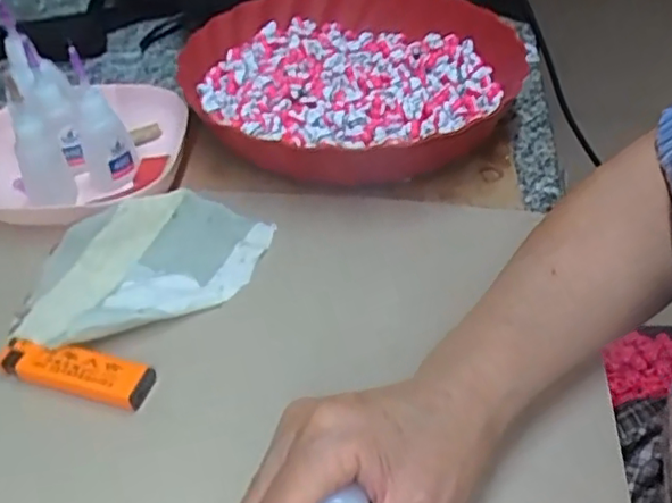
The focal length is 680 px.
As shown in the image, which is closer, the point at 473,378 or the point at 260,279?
the point at 473,378

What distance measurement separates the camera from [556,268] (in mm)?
341

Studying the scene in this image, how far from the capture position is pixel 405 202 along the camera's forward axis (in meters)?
0.447

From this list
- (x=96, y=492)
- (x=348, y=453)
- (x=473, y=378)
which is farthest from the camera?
(x=96, y=492)

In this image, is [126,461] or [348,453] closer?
[348,453]

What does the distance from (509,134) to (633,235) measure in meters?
0.182

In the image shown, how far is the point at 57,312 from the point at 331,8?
1.170 ft

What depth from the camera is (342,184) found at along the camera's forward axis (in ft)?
1.484

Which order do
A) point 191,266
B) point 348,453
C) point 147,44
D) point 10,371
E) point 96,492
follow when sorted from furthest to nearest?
point 147,44 → point 191,266 → point 10,371 → point 96,492 → point 348,453

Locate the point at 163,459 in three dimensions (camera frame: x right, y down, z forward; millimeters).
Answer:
(-83, 100, 329)

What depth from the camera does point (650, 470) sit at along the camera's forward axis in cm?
36.9

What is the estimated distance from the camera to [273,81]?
1.780 feet

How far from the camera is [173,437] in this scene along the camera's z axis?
33.6 cm

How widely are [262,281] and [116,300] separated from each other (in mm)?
81

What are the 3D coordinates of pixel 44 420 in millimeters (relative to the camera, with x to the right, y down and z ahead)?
(-147, 86, 353)

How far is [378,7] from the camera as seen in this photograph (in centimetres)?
60.3

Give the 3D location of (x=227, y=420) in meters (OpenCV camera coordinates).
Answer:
(-0.053, 0.084, 0.338)

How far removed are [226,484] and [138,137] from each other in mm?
289

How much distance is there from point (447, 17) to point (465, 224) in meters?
0.227

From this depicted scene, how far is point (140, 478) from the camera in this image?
1.061 feet

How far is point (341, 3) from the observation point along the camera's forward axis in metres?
0.601

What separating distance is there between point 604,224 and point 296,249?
182mm

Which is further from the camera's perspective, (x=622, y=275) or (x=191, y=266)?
(x=191, y=266)
